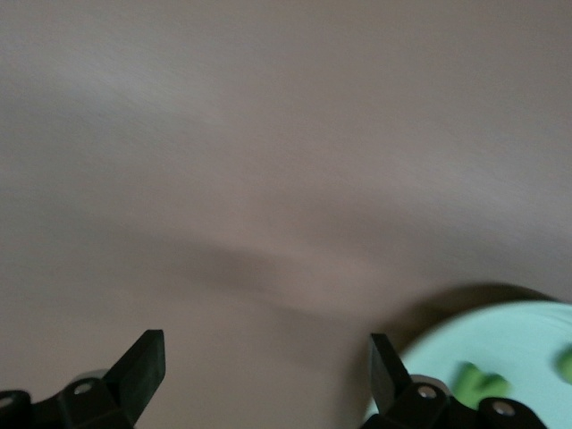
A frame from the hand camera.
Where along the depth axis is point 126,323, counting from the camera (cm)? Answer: 23.1cm
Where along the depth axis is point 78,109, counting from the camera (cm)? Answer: 21.2cm
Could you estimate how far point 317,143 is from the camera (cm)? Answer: 21.5cm
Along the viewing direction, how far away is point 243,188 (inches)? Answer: 8.6in
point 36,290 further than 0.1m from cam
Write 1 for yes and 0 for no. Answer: 1
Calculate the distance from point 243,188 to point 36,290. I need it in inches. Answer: 6.1in
